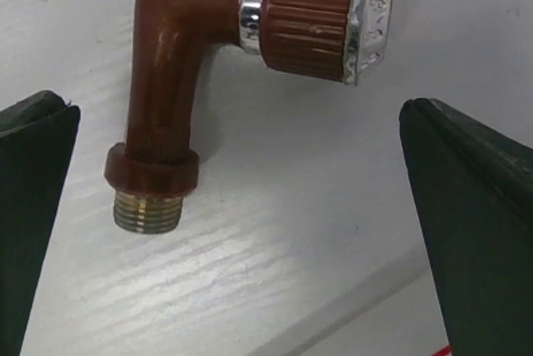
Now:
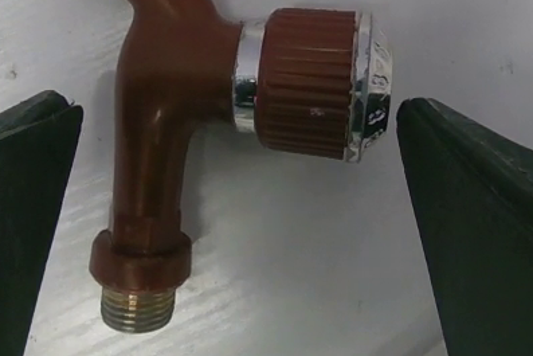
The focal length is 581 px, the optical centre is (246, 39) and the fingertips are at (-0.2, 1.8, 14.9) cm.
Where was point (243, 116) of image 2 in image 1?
[249, 36]
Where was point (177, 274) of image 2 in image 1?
[185, 184]
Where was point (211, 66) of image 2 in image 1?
out of view
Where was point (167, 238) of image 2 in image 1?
[176, 150]
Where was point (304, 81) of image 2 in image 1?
[306, 4]
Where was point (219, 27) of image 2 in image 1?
out of view
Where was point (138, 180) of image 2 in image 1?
[153, 94]
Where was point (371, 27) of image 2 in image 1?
out of view
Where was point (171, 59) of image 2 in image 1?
out of view
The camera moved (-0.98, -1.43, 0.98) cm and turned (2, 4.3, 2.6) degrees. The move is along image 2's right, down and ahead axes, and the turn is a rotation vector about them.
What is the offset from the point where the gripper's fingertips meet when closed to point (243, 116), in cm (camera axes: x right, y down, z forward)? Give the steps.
In image 1: (249, 36)
Lens distortion: small
With the camera's turn undone = (249, 36) rotated by (-2, -4.3, -2.6) degrees = (206, 57)
Disparity in y = 57 - 116 = -59 px
Pixels from centre = 57 - 39 = 18 px
Depth = (focal length · move down - pixels from centre · move ahead) / disparity = (581 · (-1.43) - 18 · 0.98) / (-59) = (-830.83 - 17.64) / (-59) = -848.47 / (-59) = 14.4 cm
Right of the camera = (x - centre x) · depth / focal length = (243 - 246) · 14.4 / 581 = -0.1 cm
Down from the camera = (y - centre y) · depth / focal length = (116 - 39) · 14.4 / 581 = 1.9 cm
Offset = (right, down, depth) - fingertips = (-0.1, 1.9, 14.4) - (-0.2, 1.8, 14.9) = (0.1, 0.1, -0.5) cm
Between the fingers? yes
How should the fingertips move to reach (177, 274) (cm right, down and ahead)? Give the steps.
In image 1: (185, 184)
Lens distortion: small
With the camera's turn undone = (185, 184) rotated by (-2, -4.3, -2.6) degrees = (147, 211)
Disparity in y = 211 - 274 = -63 px
Pixels from centre = 211 - 39 = 172 px
Depth = (focal length · move down - pixels from centre · move ahead) / disparity = (581 · (-1.43) - 172 · 0.98) / (-63) = (-830.83 - 168.56) / (-63) = -999.39 / (-63) = 15.9 cm
Right of the camera = (x - centre x) · depth / focal length = (177 - 246) · 15.9 / 581 = -1.9 cm
Down from the camera = (y - centre y) · depth / focal length = (274 - 39) · 15.9 / 581 = 6.4 cm
Offset = (right, down, depth) - fingertips = (-1.9, 6.4, 15.9) - (-0.2, 1.8, 14.9) = (-1.7, 4.6, 1.0) cm
Between the fingers? no
